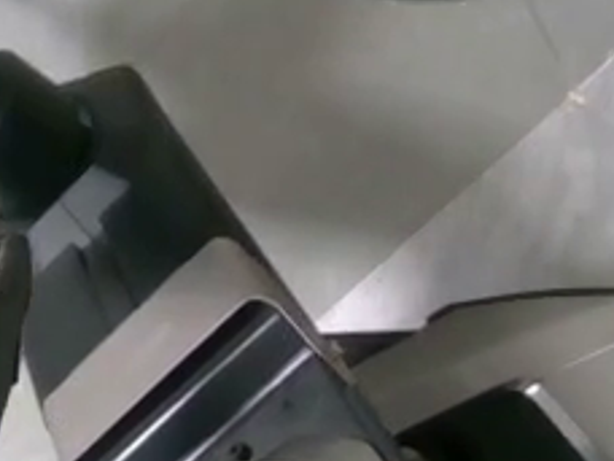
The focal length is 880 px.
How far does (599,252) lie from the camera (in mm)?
886

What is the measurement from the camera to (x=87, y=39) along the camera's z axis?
2.219 ft

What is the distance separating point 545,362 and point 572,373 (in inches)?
0.71

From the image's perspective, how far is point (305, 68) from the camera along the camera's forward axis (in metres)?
0.77

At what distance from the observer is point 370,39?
77.1 cm

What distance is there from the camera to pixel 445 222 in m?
0.95

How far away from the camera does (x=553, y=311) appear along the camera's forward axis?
0.57m

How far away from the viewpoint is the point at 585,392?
0.54 m

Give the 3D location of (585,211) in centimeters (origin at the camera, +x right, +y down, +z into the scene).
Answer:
(28.7, -1.8, 91.7)

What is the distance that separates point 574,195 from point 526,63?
16.2 cm

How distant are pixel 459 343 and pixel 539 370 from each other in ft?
0.20

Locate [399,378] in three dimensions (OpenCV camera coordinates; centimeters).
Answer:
(6.5, 10.4, 61.5)

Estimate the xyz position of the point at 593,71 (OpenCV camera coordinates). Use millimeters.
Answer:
(287, -157, 897)

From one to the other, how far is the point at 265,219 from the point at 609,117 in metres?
0.38

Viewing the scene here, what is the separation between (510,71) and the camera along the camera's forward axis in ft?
2.80

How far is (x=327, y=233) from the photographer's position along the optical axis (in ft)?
2.97
